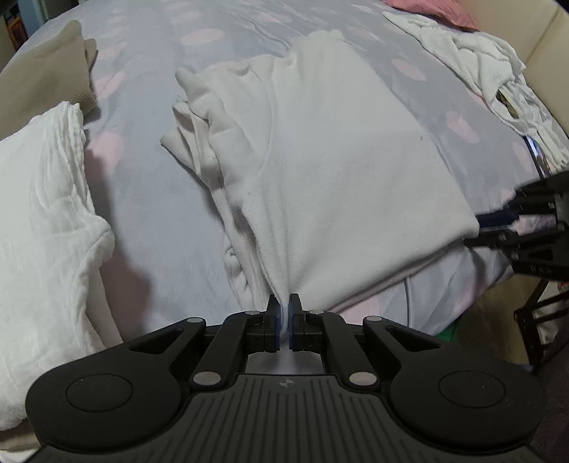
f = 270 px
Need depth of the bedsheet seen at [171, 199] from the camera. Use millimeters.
The bedsheet seen at [171, 199] sits about 208 millimeters away.
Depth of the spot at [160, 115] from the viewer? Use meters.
That's 0.246 meters.
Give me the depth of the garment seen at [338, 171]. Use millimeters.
185 millimeters or so.
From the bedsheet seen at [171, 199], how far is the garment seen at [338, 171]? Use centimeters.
Somewhere around 13.8 centimeters.
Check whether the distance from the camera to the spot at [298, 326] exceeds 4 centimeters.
Yep.
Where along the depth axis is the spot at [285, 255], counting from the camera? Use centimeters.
About 15.7 centimeters from the camera.
